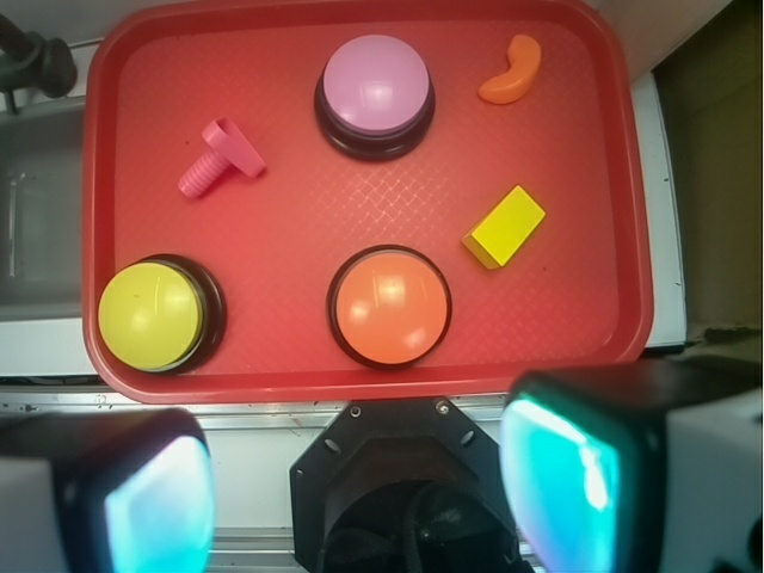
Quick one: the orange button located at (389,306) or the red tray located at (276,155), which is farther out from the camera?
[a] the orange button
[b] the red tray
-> [b] the red tray
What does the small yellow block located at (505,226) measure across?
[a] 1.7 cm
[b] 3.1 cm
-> [b] 3.1 cm
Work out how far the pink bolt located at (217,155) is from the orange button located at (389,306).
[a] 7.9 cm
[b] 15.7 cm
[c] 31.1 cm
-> [b] 15.7 cm
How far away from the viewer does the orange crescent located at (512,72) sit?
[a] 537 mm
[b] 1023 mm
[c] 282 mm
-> [c] 282 mm
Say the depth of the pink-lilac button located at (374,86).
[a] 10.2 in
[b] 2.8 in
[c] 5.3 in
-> [a] 10.2 in
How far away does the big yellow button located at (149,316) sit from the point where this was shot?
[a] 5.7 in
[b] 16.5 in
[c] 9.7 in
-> [c] 9.7 in
